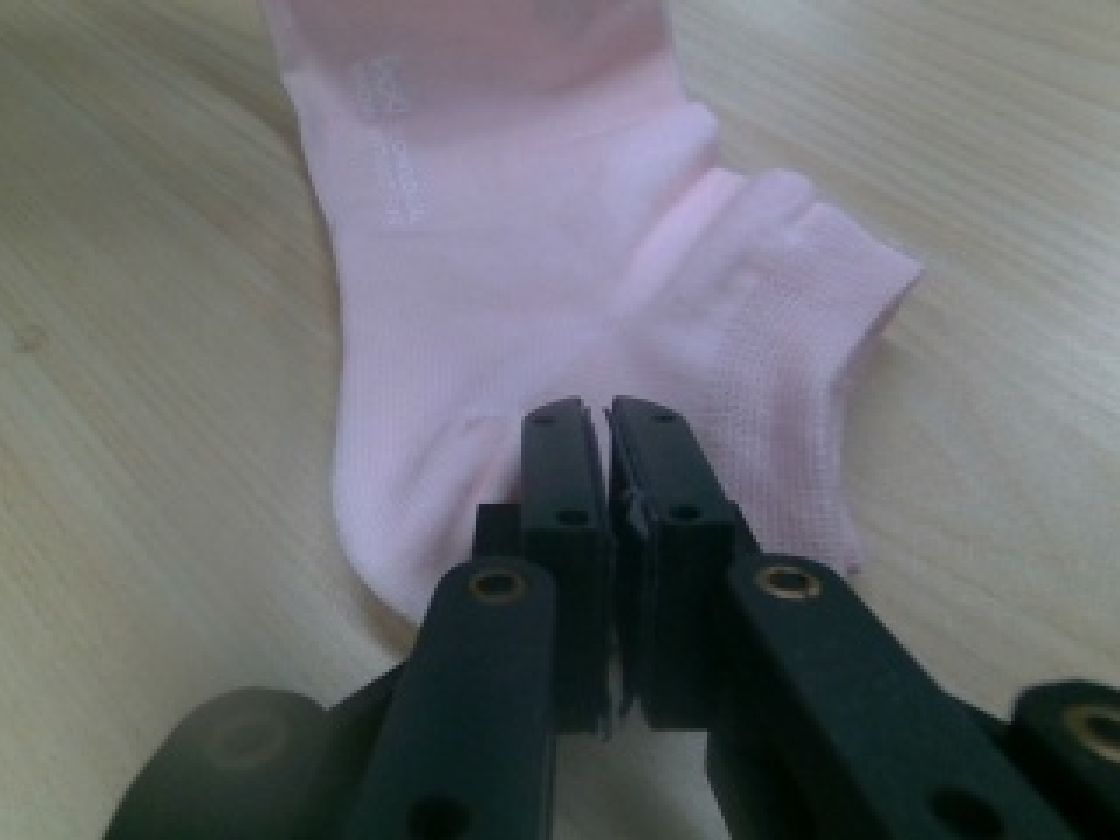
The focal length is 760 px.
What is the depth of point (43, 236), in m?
0.148
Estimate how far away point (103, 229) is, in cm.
14.9
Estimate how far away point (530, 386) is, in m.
0.107
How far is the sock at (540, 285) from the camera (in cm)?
11.8
